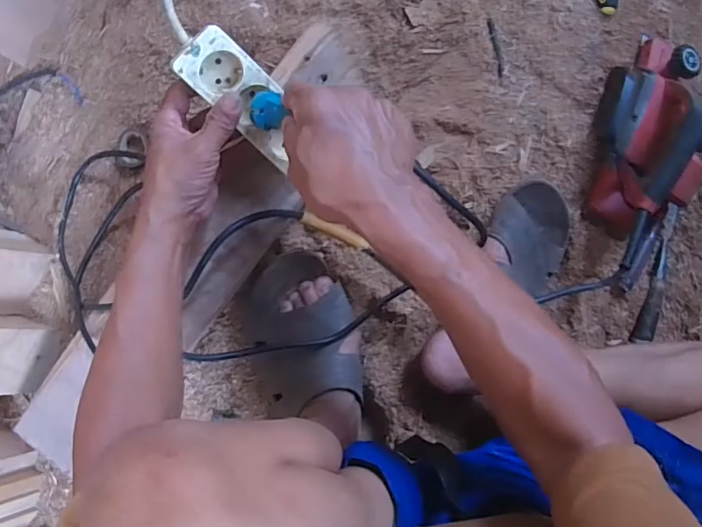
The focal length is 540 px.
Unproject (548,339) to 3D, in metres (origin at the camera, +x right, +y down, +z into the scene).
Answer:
(0.132, 0.050, 0.340)

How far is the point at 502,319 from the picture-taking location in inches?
13.53

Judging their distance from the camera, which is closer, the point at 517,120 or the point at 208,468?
the point at 208,468

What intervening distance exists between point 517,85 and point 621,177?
6.71 inches

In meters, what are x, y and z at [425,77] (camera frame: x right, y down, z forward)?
(0.093, -0.219, 0.615)

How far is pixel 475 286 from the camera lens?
0.349m

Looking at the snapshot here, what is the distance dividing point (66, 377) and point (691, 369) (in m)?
0.673

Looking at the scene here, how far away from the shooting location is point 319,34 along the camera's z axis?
0.523 metres

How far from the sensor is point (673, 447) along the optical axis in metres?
0.438

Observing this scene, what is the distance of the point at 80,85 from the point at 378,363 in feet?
1.667

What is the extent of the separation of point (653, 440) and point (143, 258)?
1.633ft

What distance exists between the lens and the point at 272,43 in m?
0.577

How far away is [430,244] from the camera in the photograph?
355 millimetres

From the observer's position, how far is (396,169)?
36.7cm

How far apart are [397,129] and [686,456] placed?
0.419 m

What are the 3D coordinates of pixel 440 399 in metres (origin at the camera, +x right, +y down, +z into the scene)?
(0.113, 0.166, 0.644)

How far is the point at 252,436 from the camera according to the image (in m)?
0.289

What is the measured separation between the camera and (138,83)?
595 millimetres

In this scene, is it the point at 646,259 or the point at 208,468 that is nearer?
the point at 208,468

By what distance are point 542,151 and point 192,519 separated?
578mm

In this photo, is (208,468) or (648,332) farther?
(648,332)
